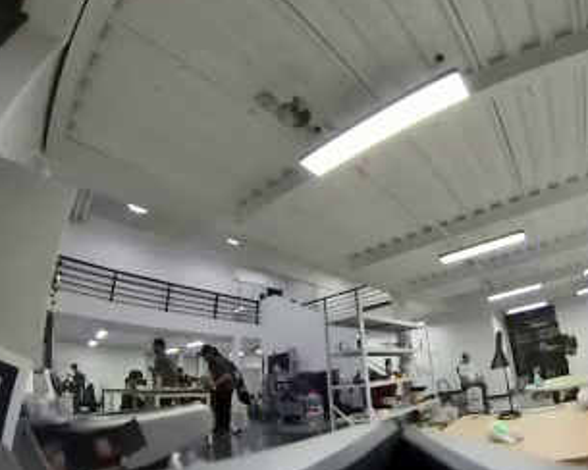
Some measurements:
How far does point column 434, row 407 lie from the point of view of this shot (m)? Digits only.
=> 3.97
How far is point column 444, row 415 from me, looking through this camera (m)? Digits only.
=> 3.45
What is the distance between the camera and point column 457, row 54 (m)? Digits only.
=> 1.57
